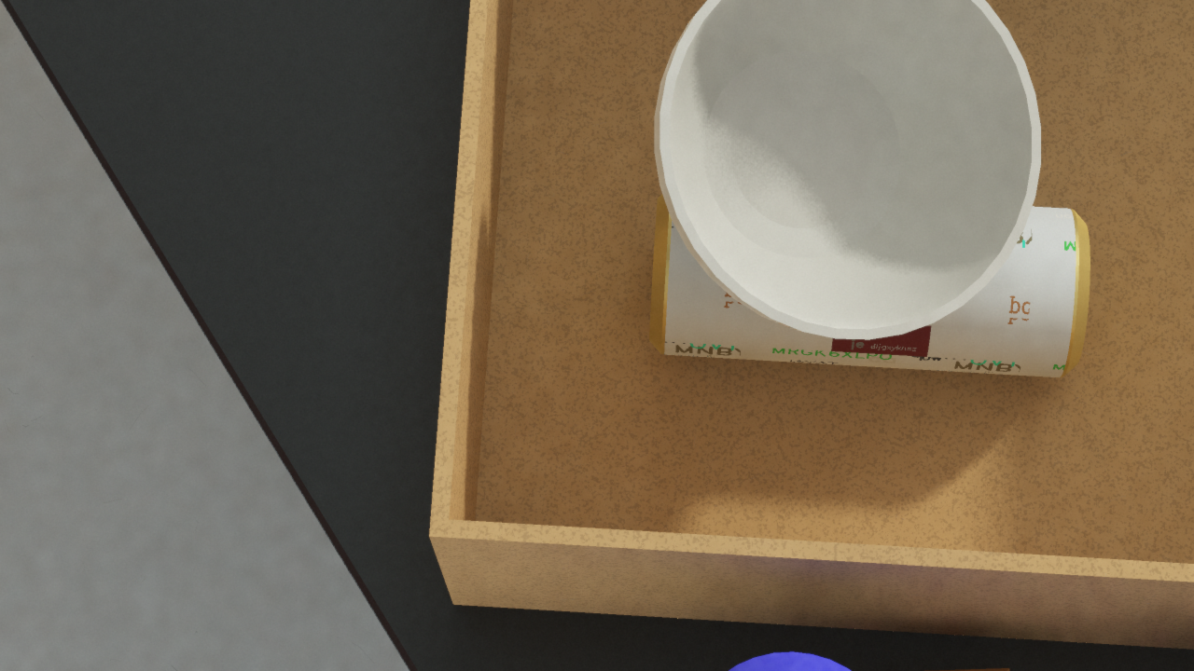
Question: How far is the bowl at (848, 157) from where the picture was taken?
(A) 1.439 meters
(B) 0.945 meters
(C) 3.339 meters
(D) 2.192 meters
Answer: B

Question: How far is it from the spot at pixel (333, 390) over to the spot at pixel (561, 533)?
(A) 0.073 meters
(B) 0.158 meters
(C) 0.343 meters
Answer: B

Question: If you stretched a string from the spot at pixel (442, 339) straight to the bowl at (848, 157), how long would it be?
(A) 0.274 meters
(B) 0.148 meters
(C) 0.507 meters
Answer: B

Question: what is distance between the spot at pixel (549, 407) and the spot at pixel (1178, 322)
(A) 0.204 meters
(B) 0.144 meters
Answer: A

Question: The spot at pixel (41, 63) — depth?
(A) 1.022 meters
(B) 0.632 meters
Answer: A

